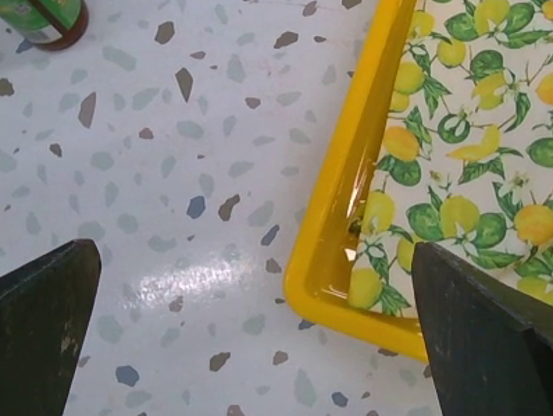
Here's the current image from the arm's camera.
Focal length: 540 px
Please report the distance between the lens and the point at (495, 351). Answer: Approximately 96 millimetres
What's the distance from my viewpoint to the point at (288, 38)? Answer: Approximately 379 millimetres
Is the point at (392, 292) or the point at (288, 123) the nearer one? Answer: The point at (392, 292)
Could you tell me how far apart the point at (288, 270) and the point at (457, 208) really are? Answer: Approximately 102 millimetres
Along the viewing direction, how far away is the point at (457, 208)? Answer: Approximately 304 millimetres
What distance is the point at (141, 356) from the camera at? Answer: Approximately 352 millimetres
